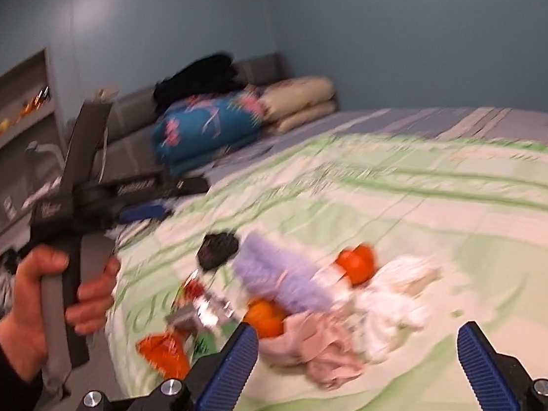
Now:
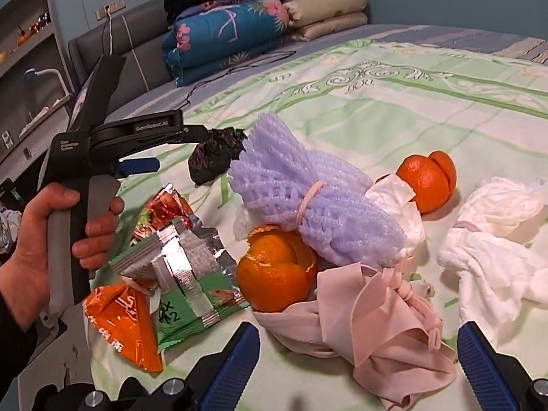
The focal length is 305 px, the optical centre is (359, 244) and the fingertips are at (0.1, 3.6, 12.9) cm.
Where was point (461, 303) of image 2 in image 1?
[365, 330]
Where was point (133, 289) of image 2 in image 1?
[173, 336]
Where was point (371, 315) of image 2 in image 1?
[312, 337]
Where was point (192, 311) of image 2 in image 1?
[217, 348]
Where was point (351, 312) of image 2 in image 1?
[301, 335]
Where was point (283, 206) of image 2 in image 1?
[266, 285]
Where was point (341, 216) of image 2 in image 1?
[297, 288]
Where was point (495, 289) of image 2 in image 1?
[383, 321]
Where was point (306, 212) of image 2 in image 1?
[279, 288]
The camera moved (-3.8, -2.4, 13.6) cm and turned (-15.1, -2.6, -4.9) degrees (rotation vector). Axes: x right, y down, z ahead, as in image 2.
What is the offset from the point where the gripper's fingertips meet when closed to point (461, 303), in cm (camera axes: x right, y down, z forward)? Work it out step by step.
Same point in image 1: (365, 330)
Lens distortion: small
Without the rotation = (365, 330) rotated by (15.1, 2.6, 4.9) degrees = (375, 248)
Shift in x = 375 − 461 = -86 px
Pixels from centre = 375 − 359 = 16 px
Depth = (focal length × move right − pixels from centre × move ahead) / shift = (305 × (-3.8) − 16 × 13.6) / (-86) = (-1159 − 217.6) / (-86) = -1376.6 / (-86) = 16.0 cm
Right of the camera ≈ 5.7 cm
Down from the camera ≈ 3.3 cm
From the fingertips = (right, down, depth) − fingertips = (5.7, 3.3, 16.0) − (0.1, 3.6, 12.9) = (5.6, -0.3, 3.1) cm
Is that point where the fingertips would close? no
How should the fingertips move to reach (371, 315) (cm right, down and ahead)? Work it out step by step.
Same point in image 1: (312, 337)
Lens distortion: too large to triangulate
Estimated depth ≈ 12.9 cm
Right of the camera = (x − centre x) × depth / focal length = (371 − 359) × 12.9 / 305 = 0.5 cm
Down from the camera = (y − centre y) × depth / focal length = (315 − 244) × 12.9 / 305 = 3.0 cm
From the fingertips = (right, down, depth) − fingertips = (0.5, 3.0, 12.9) − (0.1, 3.6, 12.9) = (0.4, -0.6, 0.0) cm
Is that point where the fingertips would close? yes
